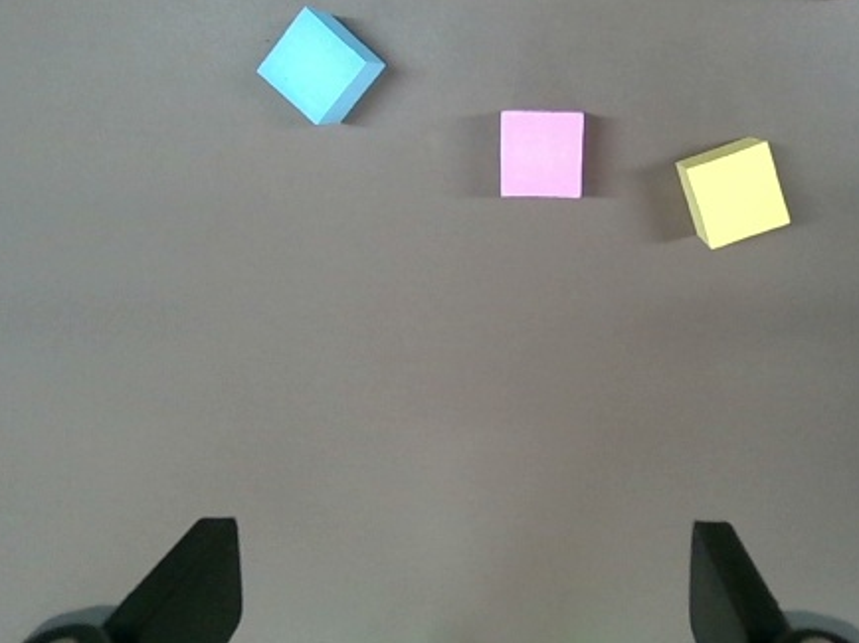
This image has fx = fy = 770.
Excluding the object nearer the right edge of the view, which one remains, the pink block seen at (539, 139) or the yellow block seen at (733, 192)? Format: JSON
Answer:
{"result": "the pink block"}
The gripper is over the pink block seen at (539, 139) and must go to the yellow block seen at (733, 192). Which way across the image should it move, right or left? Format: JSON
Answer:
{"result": "right"}
